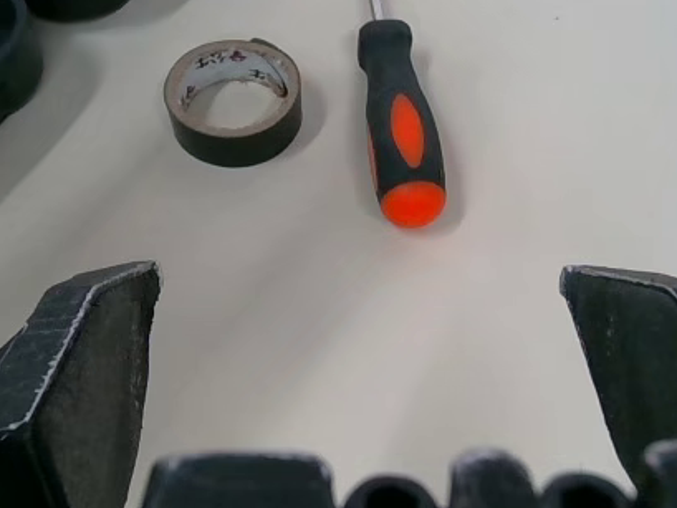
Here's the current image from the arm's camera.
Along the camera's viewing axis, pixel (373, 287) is 22.1 centimeters out.
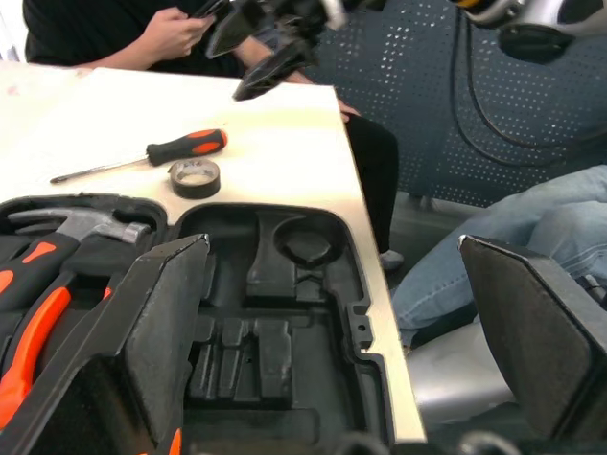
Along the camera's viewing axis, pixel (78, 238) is 28.5 centimeters out.
